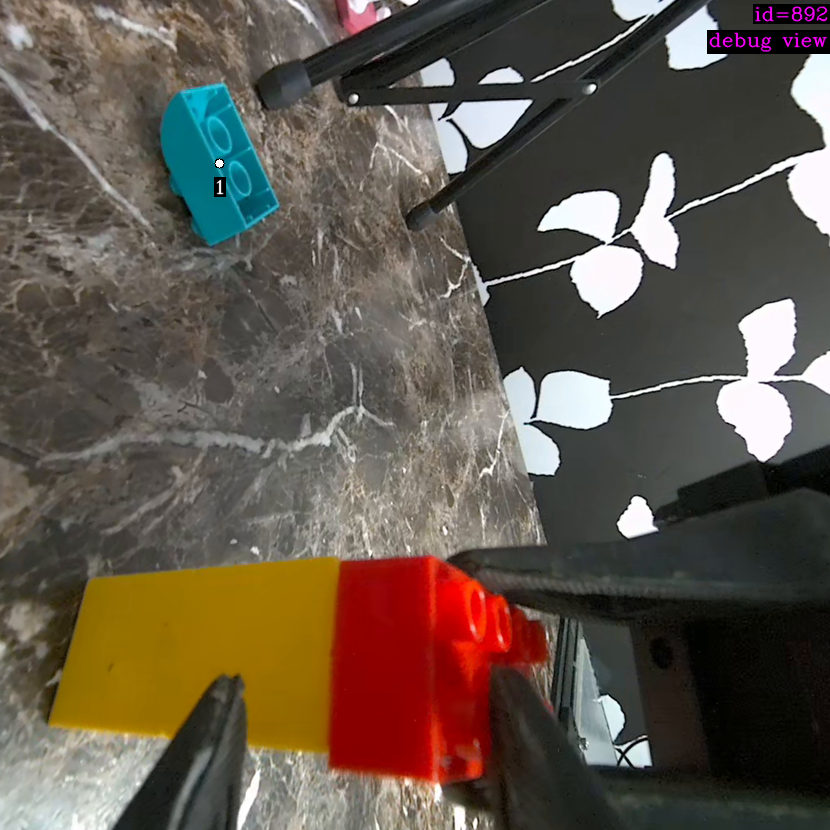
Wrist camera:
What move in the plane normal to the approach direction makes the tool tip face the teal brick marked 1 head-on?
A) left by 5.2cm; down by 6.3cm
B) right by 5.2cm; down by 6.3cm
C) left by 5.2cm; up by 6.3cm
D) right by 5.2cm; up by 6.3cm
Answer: C
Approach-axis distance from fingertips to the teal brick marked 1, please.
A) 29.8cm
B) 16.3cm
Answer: B
